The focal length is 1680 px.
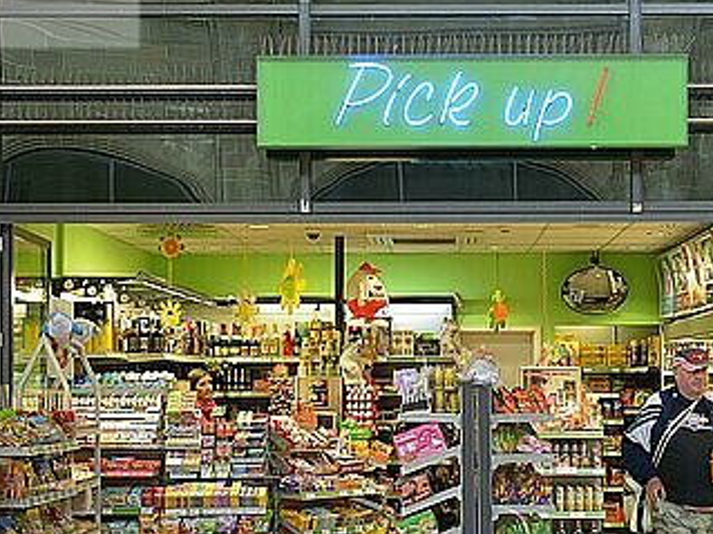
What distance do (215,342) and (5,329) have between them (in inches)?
226

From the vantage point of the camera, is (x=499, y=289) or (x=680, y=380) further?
(x=499, y=289)

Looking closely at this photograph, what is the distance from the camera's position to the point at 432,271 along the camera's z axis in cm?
1780

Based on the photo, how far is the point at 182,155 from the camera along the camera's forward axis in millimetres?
9670

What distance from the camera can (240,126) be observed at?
9598 millimetres

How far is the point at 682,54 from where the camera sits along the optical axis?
30.6 ft

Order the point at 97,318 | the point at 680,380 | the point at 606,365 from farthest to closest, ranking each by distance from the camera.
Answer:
the point at 606,365
the point at 97,318
the point at 680,380

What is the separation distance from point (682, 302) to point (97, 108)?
760cm

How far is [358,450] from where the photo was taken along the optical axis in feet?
40.7

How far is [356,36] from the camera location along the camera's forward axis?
9706mm

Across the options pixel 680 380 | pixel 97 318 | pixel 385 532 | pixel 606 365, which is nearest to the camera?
pixel 680 380

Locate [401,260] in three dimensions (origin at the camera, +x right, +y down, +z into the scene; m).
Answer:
(0.47, -0.07, 17.71)

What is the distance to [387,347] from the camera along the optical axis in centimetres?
1600

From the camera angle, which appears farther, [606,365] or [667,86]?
[606,365]

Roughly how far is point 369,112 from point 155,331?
19.2 feet

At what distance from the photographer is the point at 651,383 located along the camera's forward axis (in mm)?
16894

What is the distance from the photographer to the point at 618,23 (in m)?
9.64

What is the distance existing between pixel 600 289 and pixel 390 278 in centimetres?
220

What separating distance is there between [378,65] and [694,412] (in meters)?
2.56

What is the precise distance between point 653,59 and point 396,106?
4.71 ft

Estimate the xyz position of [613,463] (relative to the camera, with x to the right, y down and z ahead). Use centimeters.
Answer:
(248, 190, 1609)

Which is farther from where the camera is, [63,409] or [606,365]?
[606,365]

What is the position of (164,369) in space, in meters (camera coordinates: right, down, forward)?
(-1.75, 0.94, 15.49)
